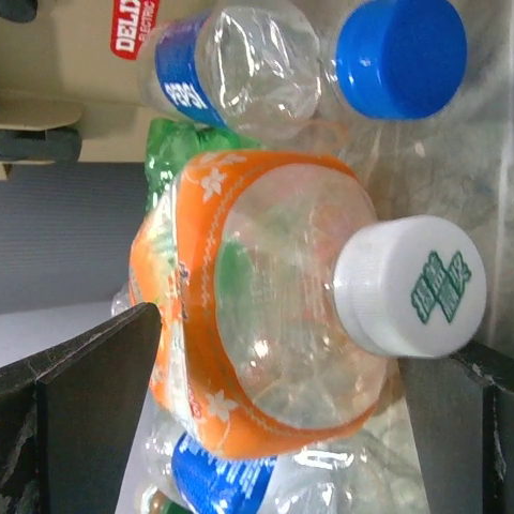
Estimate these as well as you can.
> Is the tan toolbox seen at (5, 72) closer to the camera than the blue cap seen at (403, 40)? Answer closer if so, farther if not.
farther
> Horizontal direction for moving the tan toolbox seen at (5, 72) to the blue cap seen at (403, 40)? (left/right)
right
